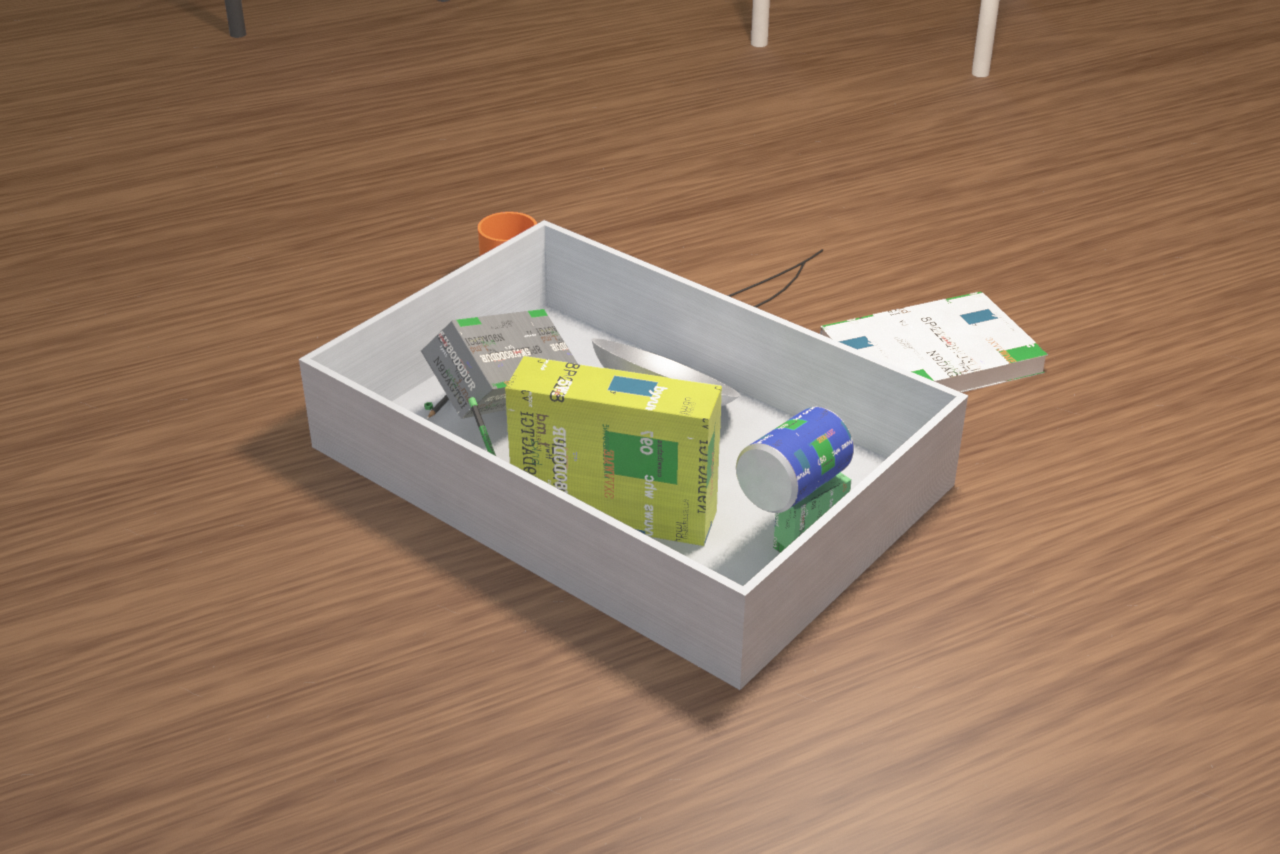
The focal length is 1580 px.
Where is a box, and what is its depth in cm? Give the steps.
Position in the image: (620, 443)
Endpoints: (508, 435), (718, 466)
Span in the image = sqrt((718 - 508)**2 + (466 - 435)**2) = 212 px
True span ~ 21.8 cm
Depth = focal length * true span / span in the image = 1580 * 21.8 / 212 = 162.5 cm
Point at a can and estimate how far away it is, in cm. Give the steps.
Position in the image: (794, 459)
Endpoints: (743, 492), (846, 427)
Span in the image = sqrt((846 - 743)**2 + (492 - 427)**2) = 122 px
True span ~ 12.5 cm
Depth = focal length * true span / span in the image = 1580 * 12.5 / 122 = 161.9 cm
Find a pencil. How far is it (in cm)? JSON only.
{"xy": [481, 426], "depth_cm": 168.2}
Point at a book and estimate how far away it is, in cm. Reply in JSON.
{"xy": [946, 342], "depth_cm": 191.6}
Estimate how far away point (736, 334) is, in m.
1.832
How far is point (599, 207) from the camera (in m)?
2.245
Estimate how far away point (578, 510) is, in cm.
151.7
